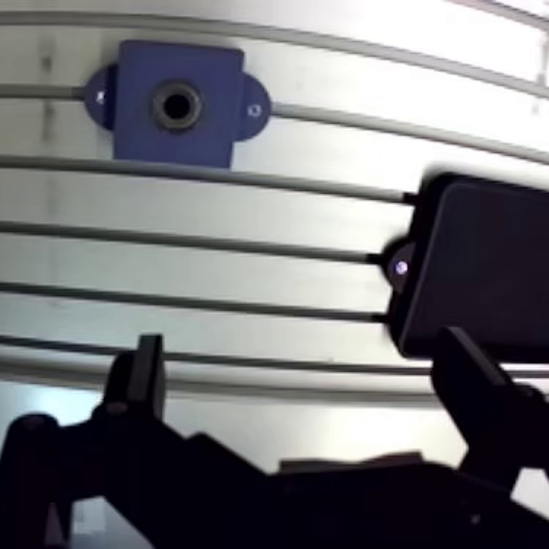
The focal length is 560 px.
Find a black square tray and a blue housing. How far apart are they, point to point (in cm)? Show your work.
Black square tray: at (514, 270), depth ≈ 40.3 cm
Blue housing: at (146, 136), depth ≈ 33.6 cm
Gap in the image plane ≈ 29.8 cm
Depth gap = 40.3 - 33.6 = 6.7 cm
Straight-line distance = √(gap in the image plane² + depth gap²) = √(29.8² + 6.7²) = 30.5 cm
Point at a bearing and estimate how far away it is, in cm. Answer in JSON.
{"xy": [177, 104], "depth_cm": 32.8}
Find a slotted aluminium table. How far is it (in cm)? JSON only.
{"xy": [100, 278], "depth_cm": 41.0}
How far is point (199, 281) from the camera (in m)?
0.411
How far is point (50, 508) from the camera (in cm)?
9.4
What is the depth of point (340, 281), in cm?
41.2
